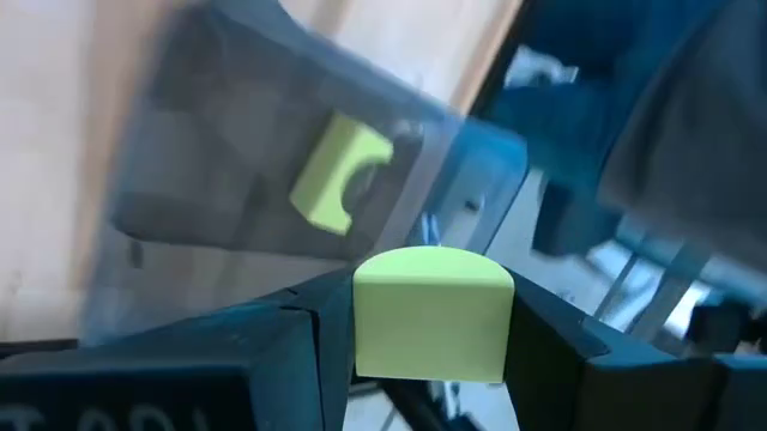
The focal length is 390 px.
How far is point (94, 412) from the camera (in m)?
0.036
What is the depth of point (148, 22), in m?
0.162
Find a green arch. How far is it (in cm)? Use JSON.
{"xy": [338, 174], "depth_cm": 21.2}
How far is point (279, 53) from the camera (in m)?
0.199
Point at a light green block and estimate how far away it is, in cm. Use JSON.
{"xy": [432, 341], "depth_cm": 9.0}
